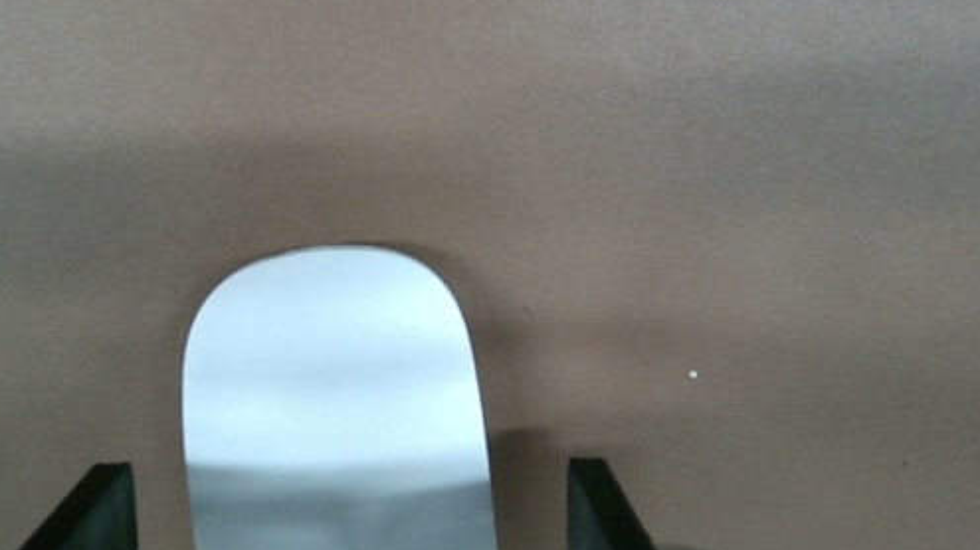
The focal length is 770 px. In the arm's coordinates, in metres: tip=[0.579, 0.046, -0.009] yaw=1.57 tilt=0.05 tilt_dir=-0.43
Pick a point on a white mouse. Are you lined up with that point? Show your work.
White mouse: pixel (341, 458)
Going straight down, the gripper lands at: (354, 478)
Error right in the picture: about -0.001 m
Error up in the picture: about 0.011 m
Picture right, in the arm's axes = (cos(yaw), sin(yaw)) = (cos(1.57), sin(1.57)) = (0.001, 1.000)
Picture up, in the arm's axes = (-sin(yaw), cos(yaw)) = (-1.000, 0.001)
Move = error right * picture right + error up * picture up = -0.001 * (0.001, 1.000) + 0.011 * (-1.000, 0.001) = (-0.011, -0.001) m
Target = tip + move = (0.579, 0.046) + (-0.011, -0.001) = (0.568, 0.045) m
Distance to move = sqrt((-0.011)^2 + (-0.001)^2) = 0.011 m
Lined up (within 0.02 m)? 0.011 < 0.02, so yes
